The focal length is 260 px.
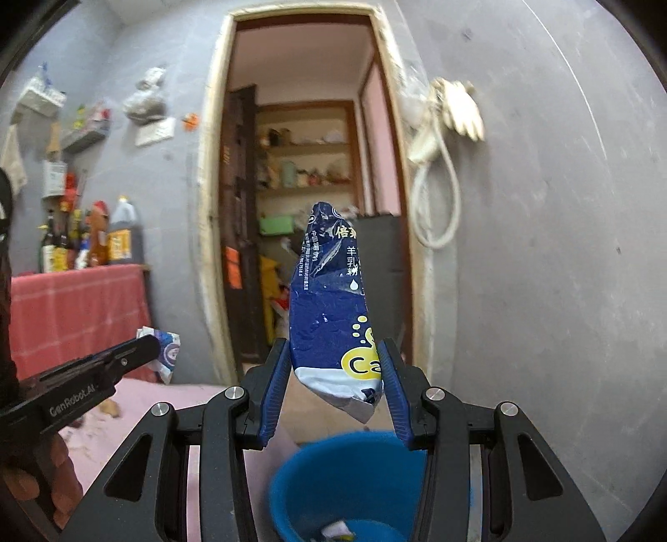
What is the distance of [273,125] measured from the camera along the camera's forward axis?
199.0cm

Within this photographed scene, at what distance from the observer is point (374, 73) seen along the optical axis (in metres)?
1.349

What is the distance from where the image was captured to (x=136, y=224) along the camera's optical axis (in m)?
0.674

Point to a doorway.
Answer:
(304, 207)

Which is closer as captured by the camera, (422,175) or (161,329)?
(422,175)

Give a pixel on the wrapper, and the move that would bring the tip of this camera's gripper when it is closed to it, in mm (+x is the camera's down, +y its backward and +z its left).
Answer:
(164,350), offset (18, -30, 127)

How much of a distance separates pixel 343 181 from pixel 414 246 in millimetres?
1381

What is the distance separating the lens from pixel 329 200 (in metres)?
2.083

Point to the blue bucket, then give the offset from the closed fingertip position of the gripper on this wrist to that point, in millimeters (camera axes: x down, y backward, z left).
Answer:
(354, 479), offset (330, -232, -43)

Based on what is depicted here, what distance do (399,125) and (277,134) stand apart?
1515mm

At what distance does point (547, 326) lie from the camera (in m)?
0.406

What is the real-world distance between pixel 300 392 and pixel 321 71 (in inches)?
95.28

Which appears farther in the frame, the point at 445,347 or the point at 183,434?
the point at 445,347

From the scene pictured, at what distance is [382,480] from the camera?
355mm

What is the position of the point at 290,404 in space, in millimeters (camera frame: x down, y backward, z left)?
(623, -1154, 199)

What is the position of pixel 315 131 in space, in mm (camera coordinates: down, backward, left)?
(-1316, -2023, 138)

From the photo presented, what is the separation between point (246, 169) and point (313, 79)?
1.182 meters

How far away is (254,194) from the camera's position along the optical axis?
61.59 inches

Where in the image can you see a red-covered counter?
(78, 309)

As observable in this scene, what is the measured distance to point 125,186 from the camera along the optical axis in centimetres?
68.0

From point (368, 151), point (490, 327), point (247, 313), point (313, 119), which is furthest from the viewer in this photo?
point (313, 119)

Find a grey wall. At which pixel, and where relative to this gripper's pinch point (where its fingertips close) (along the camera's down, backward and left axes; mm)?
(542, 250), offset (-98, -291, -464)

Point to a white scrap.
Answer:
[335,530]
